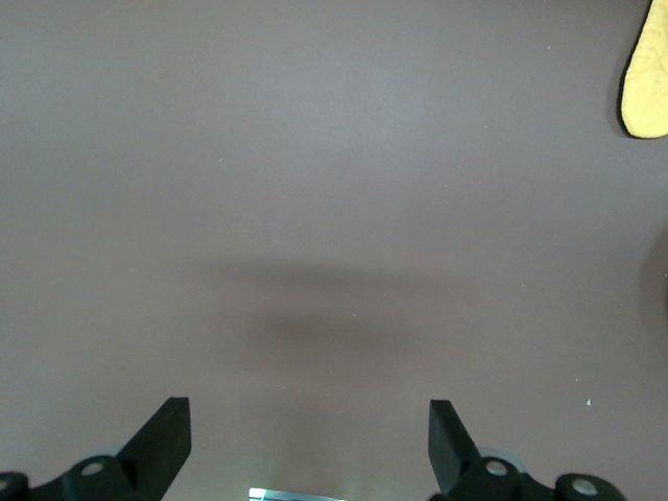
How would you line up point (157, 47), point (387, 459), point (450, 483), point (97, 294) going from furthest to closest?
point (387, 459), point (97, 294), point (157, 47), point (450, 483)

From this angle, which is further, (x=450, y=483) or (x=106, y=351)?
(x=106, y=351)

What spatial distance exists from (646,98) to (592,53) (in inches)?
3.68

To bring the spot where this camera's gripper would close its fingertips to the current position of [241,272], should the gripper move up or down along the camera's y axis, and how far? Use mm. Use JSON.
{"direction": "up", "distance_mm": 36}

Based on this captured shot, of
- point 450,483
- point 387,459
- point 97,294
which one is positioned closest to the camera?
point 450,483

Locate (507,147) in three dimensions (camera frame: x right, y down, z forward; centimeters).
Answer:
(23.6, -14.9, 55.8)

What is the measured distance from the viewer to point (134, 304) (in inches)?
23.99

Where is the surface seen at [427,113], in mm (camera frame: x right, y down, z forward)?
(123, -193, 550)

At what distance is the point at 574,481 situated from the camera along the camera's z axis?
97 mm

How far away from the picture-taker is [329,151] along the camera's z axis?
55.7 centimetres

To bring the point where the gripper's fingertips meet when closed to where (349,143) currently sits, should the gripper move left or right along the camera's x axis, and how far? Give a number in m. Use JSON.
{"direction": "right", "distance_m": 0.027}

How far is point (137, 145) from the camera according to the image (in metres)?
0.56

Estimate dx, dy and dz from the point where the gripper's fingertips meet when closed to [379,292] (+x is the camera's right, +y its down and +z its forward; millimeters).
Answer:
(72, -7, 433)

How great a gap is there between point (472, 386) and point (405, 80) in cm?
46.3

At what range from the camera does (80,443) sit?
658 mm

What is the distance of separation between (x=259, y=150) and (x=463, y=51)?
1.001ft

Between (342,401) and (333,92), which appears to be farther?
(342,401)

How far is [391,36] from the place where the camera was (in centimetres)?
53.2

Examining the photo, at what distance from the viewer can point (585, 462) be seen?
2.133 feet

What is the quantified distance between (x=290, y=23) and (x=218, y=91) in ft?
0.43

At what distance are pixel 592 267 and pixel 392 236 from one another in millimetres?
298

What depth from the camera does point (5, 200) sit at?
1.914 feet

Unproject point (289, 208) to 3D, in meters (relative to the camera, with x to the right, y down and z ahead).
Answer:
(-0.067, -0.066, 0.568)

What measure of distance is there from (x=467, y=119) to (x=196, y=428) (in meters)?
0.62

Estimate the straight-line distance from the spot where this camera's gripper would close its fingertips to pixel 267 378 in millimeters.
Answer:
491

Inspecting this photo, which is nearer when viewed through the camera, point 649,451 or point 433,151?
point 433,151

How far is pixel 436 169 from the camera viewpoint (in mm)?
563
